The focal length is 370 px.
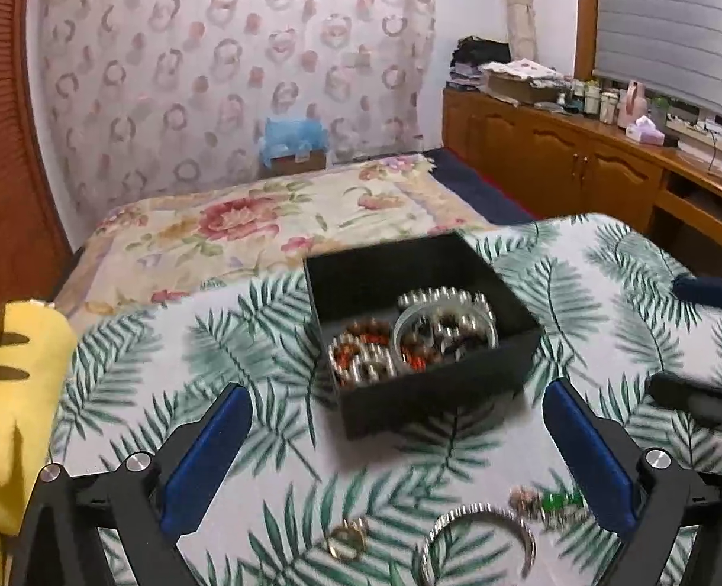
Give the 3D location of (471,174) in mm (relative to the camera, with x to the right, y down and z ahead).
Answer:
(419, -454, 1296)

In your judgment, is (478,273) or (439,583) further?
(478,273)

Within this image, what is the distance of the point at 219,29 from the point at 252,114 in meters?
0.550

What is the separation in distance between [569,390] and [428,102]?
93.35 inches

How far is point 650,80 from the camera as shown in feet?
3.634

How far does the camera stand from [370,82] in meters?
1.876

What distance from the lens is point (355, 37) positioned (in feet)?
5.565

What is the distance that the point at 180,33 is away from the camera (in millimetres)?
1372

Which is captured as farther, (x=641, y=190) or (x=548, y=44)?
(x=548, y=44)

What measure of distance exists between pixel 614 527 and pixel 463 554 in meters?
0.129

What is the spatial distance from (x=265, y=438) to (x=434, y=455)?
10.6cm

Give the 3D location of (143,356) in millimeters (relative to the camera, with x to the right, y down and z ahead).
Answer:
(-190, 55, 273)

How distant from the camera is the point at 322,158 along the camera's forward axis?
6.159ft

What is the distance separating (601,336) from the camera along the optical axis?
10.22 inches

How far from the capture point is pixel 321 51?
1.711m

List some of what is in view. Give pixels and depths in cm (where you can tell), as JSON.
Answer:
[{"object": "floral cover", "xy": [281, 227], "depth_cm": 105.0}, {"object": "gold ring", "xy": [347, 536]}, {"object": "yellow plush toy", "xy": [3, 400]}, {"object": "silver bangle", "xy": [479, 559]}, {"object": "pale green bangle", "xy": [446, 332]}, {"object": "black open box", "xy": [434, 382], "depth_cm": 19.3}]

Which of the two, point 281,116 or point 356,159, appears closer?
point 281,116

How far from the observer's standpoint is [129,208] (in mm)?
1160
